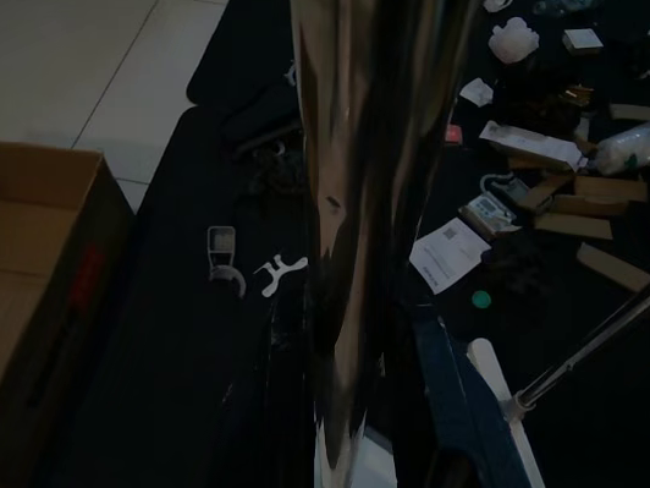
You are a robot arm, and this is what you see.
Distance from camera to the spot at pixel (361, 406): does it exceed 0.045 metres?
Yep.
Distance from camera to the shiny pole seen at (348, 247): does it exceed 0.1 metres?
Nope.
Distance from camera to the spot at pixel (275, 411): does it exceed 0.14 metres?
Nope.
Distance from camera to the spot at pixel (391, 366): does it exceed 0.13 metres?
Nope.
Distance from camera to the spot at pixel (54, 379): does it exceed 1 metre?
Nope.
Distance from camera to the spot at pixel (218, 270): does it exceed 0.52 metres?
Yep.
